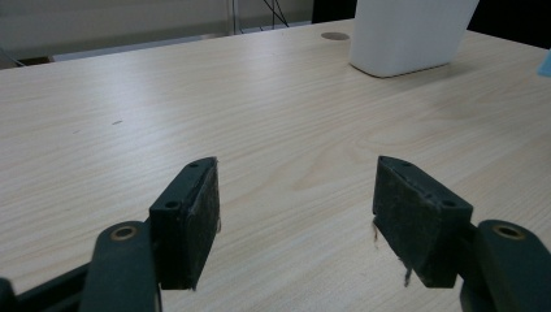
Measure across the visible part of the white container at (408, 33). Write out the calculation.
True size ≈ 13.9 cm
Opposite edges: (352, 38), (460, 38)
Size in pixels = 460 - 352 = 108 px
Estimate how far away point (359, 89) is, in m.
0.319
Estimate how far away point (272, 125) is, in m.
0.255
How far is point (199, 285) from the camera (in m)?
0.138
